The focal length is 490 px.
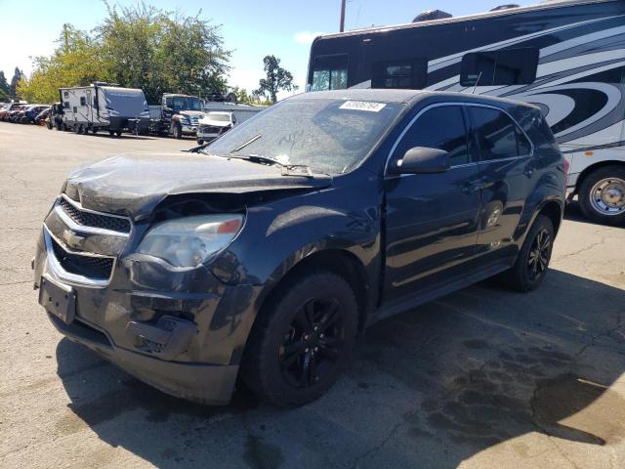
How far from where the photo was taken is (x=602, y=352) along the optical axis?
3.76 m

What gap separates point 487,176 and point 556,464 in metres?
2.20

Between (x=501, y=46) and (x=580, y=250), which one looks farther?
(x=501, y=46)

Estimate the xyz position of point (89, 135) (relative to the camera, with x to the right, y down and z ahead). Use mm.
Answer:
(-12808, -5689, 28281)

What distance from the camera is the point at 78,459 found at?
88.2 inches

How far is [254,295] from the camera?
2324 mm

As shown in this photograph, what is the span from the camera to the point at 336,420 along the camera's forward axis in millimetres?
2684

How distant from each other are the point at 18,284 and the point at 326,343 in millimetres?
2947

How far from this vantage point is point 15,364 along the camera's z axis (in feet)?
9.77

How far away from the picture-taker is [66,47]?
4566 centimetres

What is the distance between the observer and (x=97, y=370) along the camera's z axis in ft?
9.75

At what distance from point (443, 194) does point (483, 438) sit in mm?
1600

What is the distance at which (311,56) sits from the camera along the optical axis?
11.2 m

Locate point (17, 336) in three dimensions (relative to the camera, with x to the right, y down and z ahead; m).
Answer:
(-1.99, 0.69, 3.32)

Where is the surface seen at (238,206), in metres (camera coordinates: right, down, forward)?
(-0.36, -0.14, 2.41)

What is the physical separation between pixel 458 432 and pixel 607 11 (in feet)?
25.9

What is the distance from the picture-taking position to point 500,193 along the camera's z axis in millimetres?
4098

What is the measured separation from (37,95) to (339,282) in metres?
61.4

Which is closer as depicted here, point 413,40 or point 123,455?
point 123,455

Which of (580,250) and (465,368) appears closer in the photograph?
(465,368)

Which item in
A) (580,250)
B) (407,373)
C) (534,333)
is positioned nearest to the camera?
(407,373)

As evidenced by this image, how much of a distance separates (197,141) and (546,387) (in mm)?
23924

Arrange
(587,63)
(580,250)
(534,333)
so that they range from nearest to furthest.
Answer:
1. (534,333)
2. (580,250)
3. (587,63)
